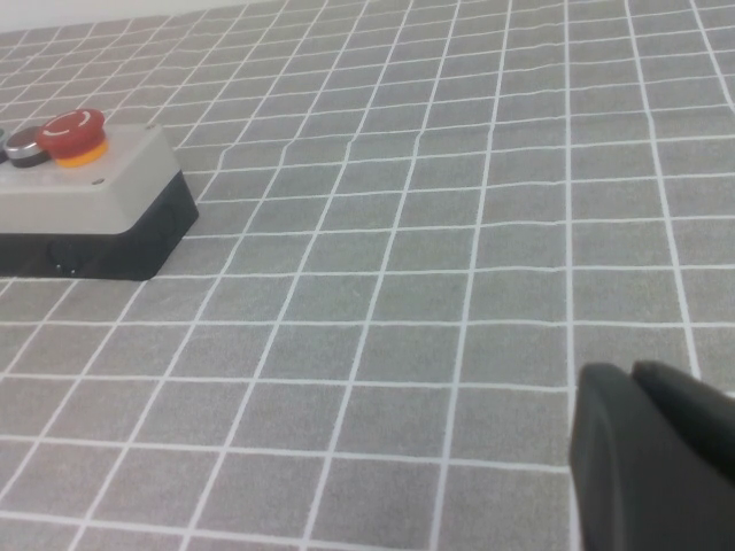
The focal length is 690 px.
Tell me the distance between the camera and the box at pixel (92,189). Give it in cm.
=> Maybe 36.6 centimeters.
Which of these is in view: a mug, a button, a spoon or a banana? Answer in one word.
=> Button
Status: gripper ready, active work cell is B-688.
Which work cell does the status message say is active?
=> The active work cell is B-688.
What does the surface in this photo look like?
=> It is a grey surface marked with a grid of pale lines.
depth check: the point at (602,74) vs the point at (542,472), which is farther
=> I think the point at (602,74).
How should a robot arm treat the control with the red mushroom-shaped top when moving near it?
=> It should keep clear of the red top so that it doesn't press it by accident.
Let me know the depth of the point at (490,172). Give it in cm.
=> It's about 40.8 centimeters away.
